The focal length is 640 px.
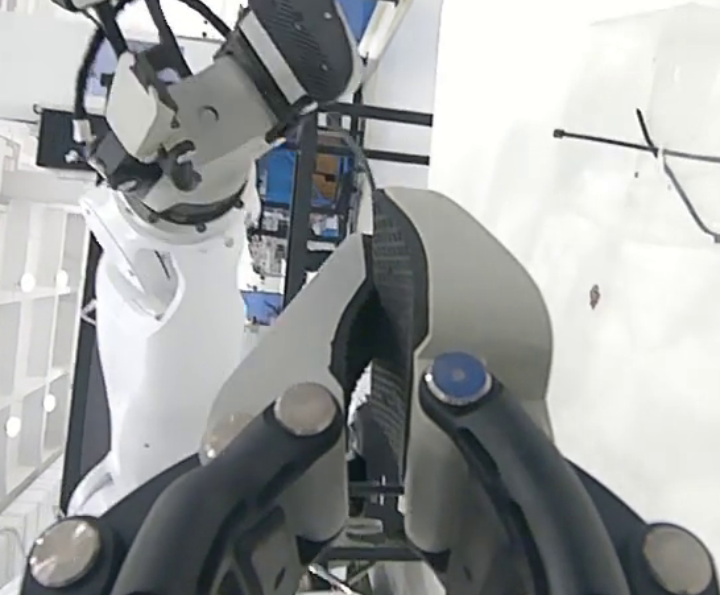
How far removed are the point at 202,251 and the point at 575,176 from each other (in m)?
0.242

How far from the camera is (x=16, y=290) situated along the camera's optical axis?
490.9 centimetres

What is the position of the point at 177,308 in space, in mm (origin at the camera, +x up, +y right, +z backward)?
(-9, -117, -416)

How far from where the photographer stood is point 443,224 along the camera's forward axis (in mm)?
110

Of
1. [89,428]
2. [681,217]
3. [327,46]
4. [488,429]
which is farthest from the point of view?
[89,428]

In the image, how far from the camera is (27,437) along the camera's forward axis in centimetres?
541.9

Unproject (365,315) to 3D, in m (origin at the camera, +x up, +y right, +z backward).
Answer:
(-0.004, 0.000, -0.115)

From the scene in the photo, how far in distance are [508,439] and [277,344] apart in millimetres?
41

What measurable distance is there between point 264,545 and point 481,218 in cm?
51.1

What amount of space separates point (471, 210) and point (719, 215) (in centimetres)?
34.7

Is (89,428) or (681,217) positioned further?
(89,428)

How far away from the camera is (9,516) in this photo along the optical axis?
17.005 ft

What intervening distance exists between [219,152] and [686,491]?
24.7 cm

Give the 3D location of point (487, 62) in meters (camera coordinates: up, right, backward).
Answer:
(0.212, 0.114, -0.572)

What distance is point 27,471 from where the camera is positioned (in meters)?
5.434

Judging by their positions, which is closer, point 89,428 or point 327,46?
point 327,46

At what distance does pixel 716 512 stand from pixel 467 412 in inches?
8.96

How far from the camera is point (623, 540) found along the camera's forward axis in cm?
7.5

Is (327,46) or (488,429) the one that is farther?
(327,46)

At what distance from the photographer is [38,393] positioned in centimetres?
543.8

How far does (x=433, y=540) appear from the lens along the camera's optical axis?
97 millimetres

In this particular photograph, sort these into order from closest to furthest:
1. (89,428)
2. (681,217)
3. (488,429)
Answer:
(488,429)
(681,217)
(89,428)

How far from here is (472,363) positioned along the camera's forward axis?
88 mm
